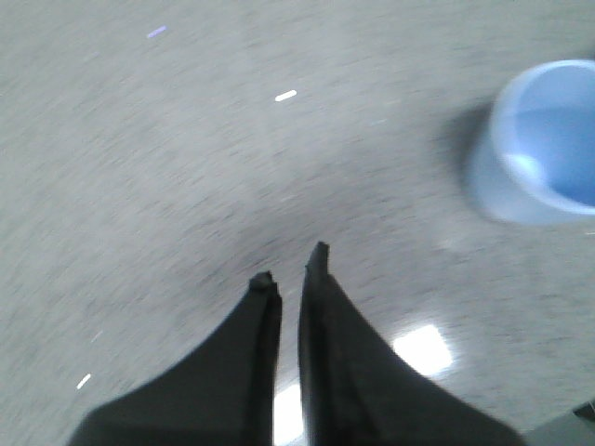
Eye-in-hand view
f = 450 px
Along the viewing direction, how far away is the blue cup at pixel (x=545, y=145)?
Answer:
29.1 cm
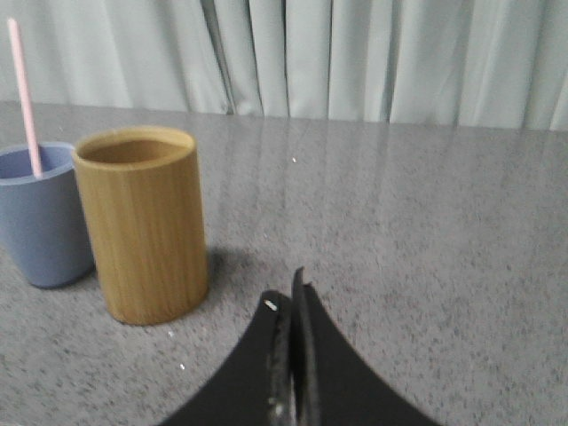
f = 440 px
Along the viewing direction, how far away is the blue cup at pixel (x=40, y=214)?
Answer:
32.4 cm
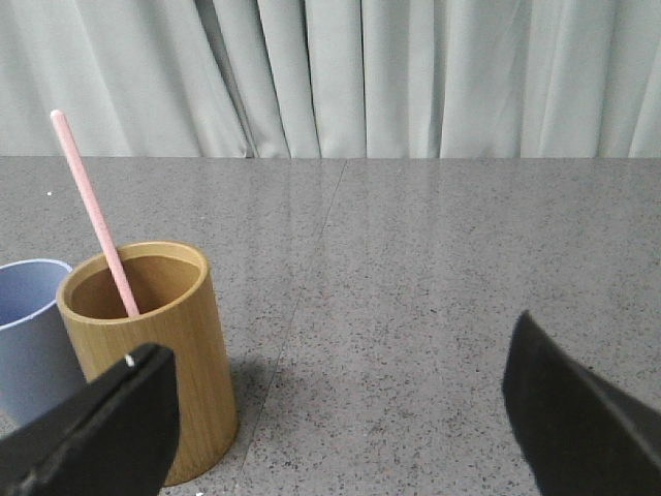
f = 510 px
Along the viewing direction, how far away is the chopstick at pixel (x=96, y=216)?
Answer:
30.8 cm
